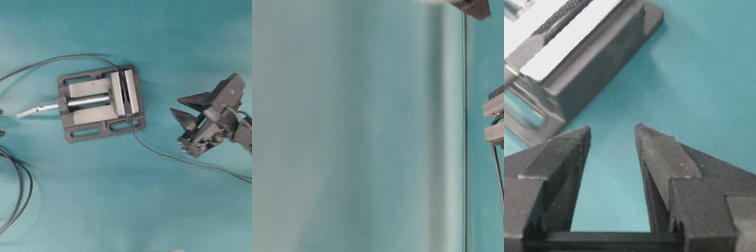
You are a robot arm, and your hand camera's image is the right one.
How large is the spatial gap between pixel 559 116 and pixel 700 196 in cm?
19.6

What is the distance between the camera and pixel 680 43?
0.963 ft

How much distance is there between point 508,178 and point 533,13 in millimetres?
189

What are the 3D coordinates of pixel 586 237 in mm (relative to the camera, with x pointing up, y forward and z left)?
(-25, 75, 10)

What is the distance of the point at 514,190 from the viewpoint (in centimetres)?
8.0

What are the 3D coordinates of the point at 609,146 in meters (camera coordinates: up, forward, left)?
(-0.016, 0.264, 0.016)

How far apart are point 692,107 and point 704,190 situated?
193 millimetres

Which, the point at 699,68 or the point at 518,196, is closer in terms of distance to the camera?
the point at 518,196

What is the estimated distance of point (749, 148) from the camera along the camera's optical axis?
258 millimetres

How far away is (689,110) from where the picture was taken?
27.0cm

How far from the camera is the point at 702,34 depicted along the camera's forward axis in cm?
29.5

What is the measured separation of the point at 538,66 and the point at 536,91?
24 mm

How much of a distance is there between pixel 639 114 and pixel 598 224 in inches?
3.56

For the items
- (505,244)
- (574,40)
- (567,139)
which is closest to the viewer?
(505,244)

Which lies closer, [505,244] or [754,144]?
[505,244]

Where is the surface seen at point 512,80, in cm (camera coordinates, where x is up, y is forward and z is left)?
(3.0, 22.5, 7.8)

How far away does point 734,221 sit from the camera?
7.3cm

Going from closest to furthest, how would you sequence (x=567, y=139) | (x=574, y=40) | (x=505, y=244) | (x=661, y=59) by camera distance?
(x=505, y=244)
(x=567, y=139)
(x=574, y=40)
(x=661, y=59)

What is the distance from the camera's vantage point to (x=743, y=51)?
11.23 inches

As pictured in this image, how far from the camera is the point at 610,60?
26.1 cm

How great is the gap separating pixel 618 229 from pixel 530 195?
16.7 cm

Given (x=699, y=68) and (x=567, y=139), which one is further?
(x=699, y=68)

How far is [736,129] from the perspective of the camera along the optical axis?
264mm
